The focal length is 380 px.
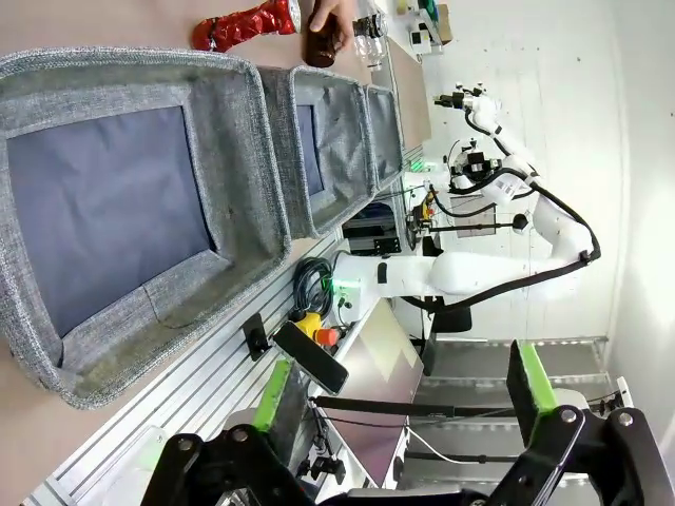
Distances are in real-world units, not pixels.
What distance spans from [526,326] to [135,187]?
4.189 m

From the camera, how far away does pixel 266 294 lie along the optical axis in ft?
2.526

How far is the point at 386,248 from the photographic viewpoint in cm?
212.2

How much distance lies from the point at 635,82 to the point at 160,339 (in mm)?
3713

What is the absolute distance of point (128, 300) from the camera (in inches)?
11.84

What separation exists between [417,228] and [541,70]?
84.66 inches

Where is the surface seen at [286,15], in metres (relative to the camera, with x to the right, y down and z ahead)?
(-0.055, -0.259, 0.348)

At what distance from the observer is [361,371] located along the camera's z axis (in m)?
1.039

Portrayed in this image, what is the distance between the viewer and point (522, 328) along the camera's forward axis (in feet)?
12.424

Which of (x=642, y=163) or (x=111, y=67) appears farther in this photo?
(x=642, y=163)

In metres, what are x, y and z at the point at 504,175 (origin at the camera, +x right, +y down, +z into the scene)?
(0.523, -0.262, 1.104)

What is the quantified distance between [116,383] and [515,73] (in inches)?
144.21

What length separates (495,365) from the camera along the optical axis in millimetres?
3443

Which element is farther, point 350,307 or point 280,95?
point 350,307

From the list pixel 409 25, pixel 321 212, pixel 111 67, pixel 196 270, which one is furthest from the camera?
pixel 409 25

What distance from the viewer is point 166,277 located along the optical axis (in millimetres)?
344

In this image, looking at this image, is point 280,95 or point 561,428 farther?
point 280,95

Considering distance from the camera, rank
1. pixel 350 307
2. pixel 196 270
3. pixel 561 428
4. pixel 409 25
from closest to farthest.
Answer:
pixel 561 428 → pixel 196 270 → pixel 350 307 → pixel 409 25

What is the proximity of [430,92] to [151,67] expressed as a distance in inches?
134.27

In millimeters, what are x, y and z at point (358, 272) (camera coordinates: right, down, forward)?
(54, 36, 1014)

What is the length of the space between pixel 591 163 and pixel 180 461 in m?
3.861

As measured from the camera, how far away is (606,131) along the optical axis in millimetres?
2788

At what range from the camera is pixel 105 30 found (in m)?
0.265
